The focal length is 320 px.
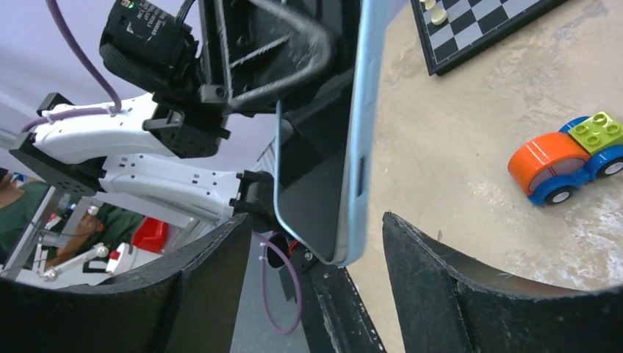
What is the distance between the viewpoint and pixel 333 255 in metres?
0.162

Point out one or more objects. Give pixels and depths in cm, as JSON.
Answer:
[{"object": "screen", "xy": [311, 177], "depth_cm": 16.9}]

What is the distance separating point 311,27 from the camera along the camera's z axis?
0.140m

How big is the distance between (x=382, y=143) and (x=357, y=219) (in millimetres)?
409

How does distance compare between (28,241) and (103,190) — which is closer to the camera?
(103,190)

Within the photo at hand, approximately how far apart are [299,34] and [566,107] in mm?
353

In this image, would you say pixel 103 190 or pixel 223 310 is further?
pixel 103 190

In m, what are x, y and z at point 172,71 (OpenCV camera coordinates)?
(-0.116, -0.087, 0.254)

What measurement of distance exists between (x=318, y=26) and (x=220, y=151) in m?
0.694

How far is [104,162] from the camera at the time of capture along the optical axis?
44.5 centimetres

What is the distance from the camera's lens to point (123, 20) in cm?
23.4

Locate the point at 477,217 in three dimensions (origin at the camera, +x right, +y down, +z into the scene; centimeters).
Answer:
(18.8, 4.3, 37.4)

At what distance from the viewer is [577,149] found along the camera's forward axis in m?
0.290

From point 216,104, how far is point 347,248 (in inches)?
4.72

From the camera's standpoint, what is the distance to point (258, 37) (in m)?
0.181

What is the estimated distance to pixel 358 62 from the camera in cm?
12.6

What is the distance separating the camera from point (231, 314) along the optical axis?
0.113m

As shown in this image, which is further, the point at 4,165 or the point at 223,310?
the point at 4,165
